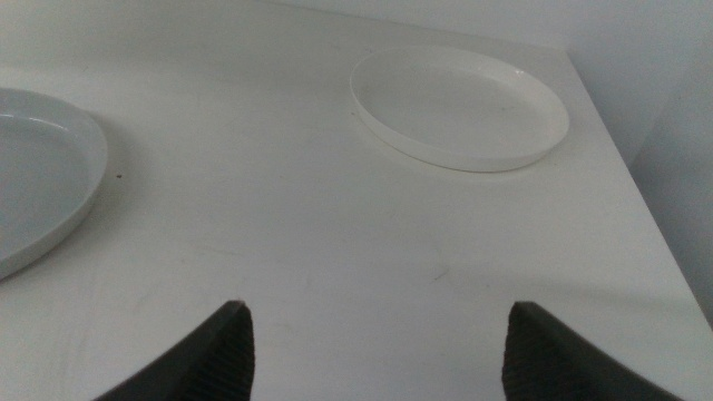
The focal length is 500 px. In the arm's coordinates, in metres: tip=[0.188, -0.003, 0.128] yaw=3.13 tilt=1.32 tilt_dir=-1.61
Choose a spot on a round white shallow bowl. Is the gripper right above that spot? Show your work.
Round white shallow bowl: at (451, 105)
Going straight down, the gripper lands: below the image
Offset right in the image ≈ 0.086 m
Offset up in the image ≈ 0.338 m
Image right, in the arm's axes = (cos(yaw), sin(yaw)) = (cos(3.13), sin(3.13)) = (-1.000, 0.012)
Image up, in the arm's axes = (-sin(yaw), cos(yaw)) = (-0.012, -1.000)
Move = offset right * image right + offset up * image up = 0.086 * (-1.000, 0.012) + 0.338 * (-0.012, -1.000) = (-0.090, -0.337) m
New position = tip + move = (0.188, -0.003) + (-0.090, -0.337) = (0.098, -0.340) m
Length of the move = sqrt((-0.090)^2 + (-0.337)^2) = 0.349 m
Lined up (within 0.02 m)? 0.349 >= 0.02, so no
